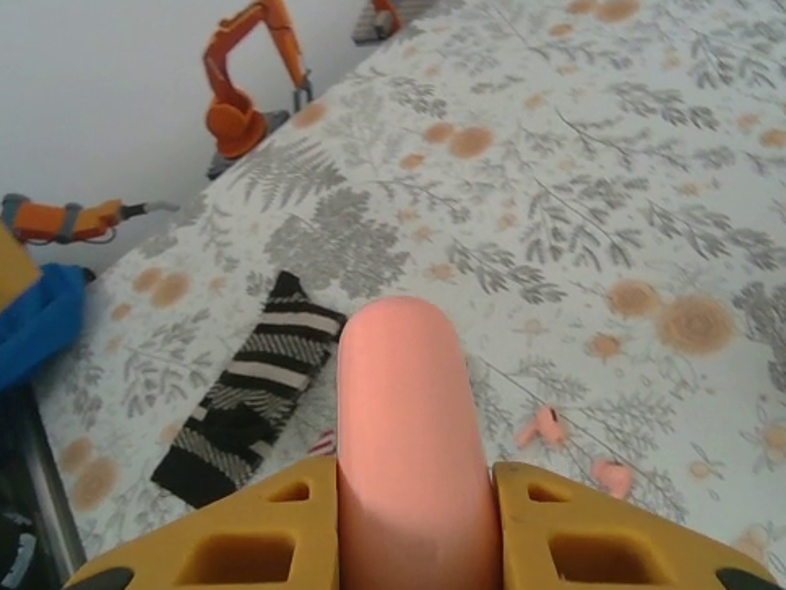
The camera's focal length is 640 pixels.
### To reach the black-and-white striped sock at (252,387) from the image centre, should the gripper move towards or away from the image's left edge?
1. away from
2. towards
2. towards

### Would panning the wrist camera slightly right bring the black-and-white striped sock at (252,387) nearer the image centre?
1. yes
2. no
2. no

